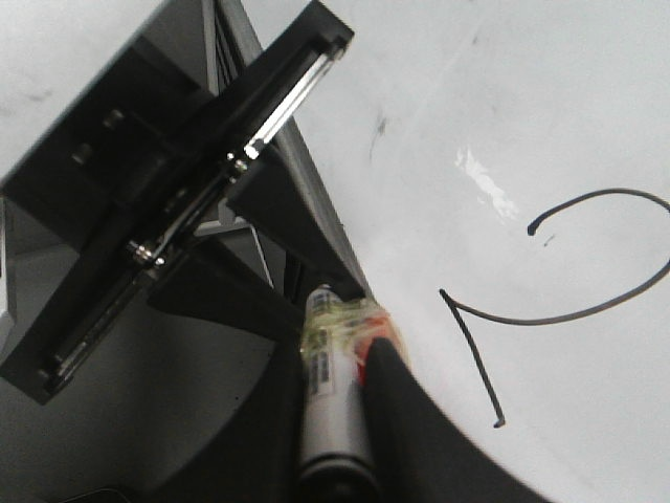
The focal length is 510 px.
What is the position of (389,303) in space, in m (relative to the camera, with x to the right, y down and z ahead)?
(0.029, 0.036, 0.295)

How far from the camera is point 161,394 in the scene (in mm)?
1180

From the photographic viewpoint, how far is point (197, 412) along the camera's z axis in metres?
1.164

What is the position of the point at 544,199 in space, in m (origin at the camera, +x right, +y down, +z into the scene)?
(0.102, -0.020, 0.256)

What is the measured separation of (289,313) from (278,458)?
10.4cm

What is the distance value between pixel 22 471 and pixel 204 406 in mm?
368

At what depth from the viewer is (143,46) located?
0.497ft

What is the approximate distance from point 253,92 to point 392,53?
0.208 metres

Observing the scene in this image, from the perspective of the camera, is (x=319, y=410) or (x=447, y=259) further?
(x=447, y=259)

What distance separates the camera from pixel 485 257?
26.7cm

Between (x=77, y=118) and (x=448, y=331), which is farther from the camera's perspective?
(x=448, y=331)

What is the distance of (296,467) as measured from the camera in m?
0.082

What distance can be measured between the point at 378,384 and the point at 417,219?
21.3 cm

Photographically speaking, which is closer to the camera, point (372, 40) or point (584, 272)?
point (584, 272)

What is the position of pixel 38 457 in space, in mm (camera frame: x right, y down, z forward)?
(-617, 444, 1059)

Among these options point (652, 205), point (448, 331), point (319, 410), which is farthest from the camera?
point (448, 331)

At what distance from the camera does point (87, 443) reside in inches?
43.01

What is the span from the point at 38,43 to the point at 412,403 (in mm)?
89

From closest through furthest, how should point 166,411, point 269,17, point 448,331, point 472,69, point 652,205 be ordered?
1. point 652,205
2. point 448,331
3. point 472,69
4. point 269,17
5. point 166,411

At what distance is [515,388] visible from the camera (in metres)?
0.241

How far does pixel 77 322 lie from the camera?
16.8 centimetres

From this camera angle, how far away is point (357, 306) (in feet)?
0.492

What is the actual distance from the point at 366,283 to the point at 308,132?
0.131 meters
